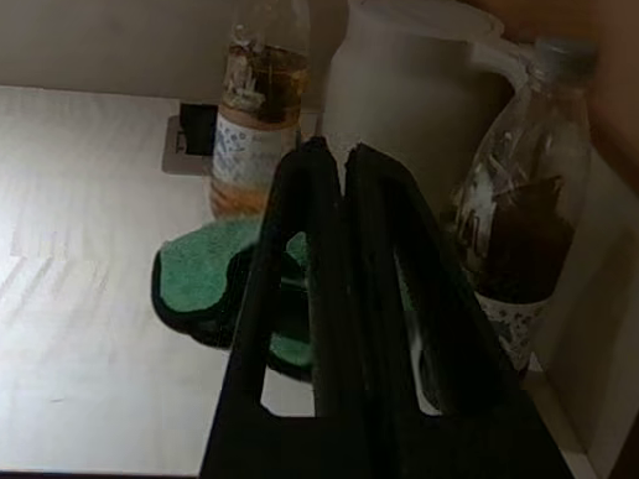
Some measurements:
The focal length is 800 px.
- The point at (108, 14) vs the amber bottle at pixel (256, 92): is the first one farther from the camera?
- Yep
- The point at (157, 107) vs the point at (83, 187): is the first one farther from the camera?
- Yep
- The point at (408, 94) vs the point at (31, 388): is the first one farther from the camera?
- Yep
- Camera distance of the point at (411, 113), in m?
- Roughly 0.576 m
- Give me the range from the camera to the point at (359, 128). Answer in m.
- Roughly 0.596 m
